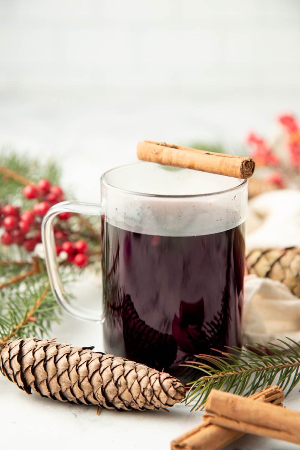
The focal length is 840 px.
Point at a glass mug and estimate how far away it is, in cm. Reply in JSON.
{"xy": [164, 263], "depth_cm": 43.2}
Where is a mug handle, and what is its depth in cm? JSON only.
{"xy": [53, 257], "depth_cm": 48.9}
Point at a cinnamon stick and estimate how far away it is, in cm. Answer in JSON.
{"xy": [195, 159], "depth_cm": 45.6}
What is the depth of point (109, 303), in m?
0.464
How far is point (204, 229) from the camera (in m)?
0.431
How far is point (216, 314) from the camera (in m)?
0.446
